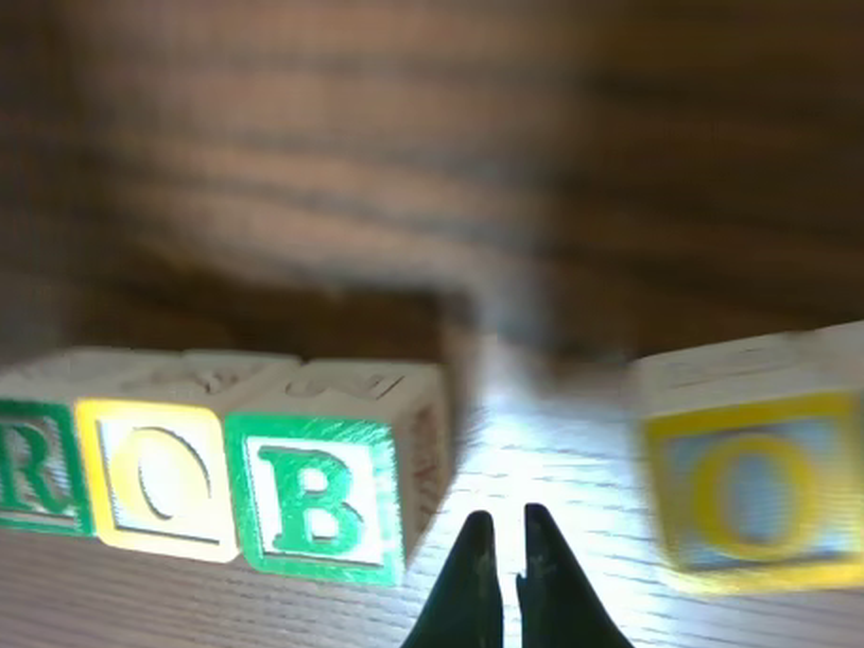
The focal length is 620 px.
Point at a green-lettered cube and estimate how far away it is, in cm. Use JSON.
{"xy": [339, 460], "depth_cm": 9.8}
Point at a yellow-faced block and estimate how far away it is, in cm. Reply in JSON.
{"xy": [154, 463], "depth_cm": 10.7}
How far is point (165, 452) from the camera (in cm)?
10.5
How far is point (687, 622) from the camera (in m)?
0.126
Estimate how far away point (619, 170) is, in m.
0.107
